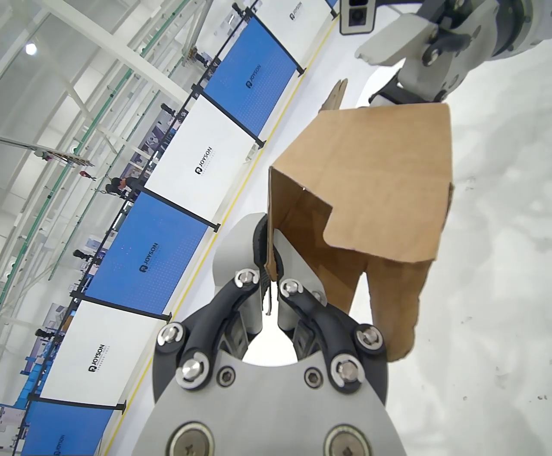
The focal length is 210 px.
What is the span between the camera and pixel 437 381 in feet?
0.708

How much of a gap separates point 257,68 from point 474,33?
11.649ft

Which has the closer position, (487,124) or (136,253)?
(487,124)

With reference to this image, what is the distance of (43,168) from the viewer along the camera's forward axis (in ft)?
13.091

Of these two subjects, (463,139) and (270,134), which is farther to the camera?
(270,134)

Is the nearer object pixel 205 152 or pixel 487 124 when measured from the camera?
pixel 487 124

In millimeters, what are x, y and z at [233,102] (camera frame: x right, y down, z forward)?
(-478, -1788, 2770)

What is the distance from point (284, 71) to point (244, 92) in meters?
0.814

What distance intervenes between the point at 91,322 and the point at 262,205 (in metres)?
2.459

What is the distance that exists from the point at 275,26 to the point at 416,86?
4.015 meters

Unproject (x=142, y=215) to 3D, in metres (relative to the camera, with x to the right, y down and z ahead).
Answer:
(-1.513, -0.211, 2.428)

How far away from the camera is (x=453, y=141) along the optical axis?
1.047 feet

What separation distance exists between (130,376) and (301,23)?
18.954 ft

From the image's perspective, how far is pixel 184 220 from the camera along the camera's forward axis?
2.698 meters

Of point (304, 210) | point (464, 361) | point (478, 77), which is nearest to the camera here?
point (304, 210)

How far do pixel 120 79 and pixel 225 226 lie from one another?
4545mm

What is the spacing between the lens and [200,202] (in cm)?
277.5

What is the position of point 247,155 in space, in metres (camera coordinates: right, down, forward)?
(-0.309, -1.165, 3.072)

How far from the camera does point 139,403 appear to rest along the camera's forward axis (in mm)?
2303

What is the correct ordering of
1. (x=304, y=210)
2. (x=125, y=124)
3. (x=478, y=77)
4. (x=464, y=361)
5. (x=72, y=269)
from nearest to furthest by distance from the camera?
1. (x=304, y=210)
2. (x=464, y=361)
3. (x=478, y=77)
4. (x=72, y=269)
5. (x=125, y=124)

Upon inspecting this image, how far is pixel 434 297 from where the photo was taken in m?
0.256

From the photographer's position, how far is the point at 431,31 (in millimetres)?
109

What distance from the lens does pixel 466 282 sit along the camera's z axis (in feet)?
0.779
